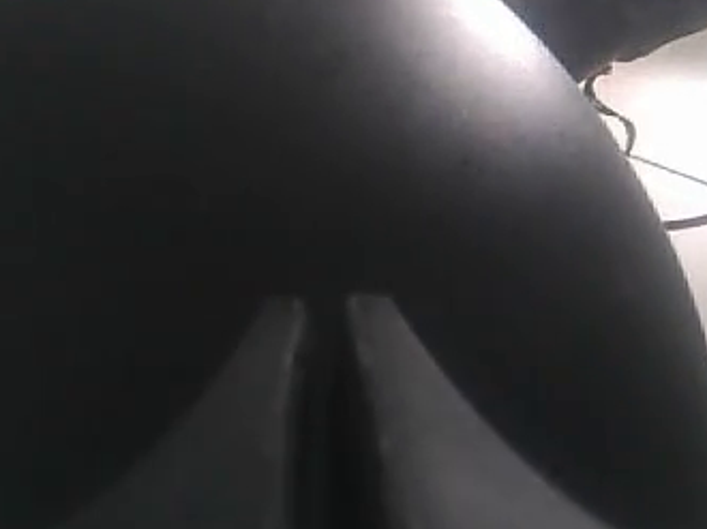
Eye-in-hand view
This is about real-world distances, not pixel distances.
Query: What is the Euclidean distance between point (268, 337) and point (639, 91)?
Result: Around 87.6cm, point to point.
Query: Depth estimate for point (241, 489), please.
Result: Around 7.7cm.
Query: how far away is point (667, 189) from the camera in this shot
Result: Roughly 80.4cm from the viewpoint.
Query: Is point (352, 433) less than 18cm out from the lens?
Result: yes
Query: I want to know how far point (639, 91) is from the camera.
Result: The camera is 92.4cm from point (639, 91).
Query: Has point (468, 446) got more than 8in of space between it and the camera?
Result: no
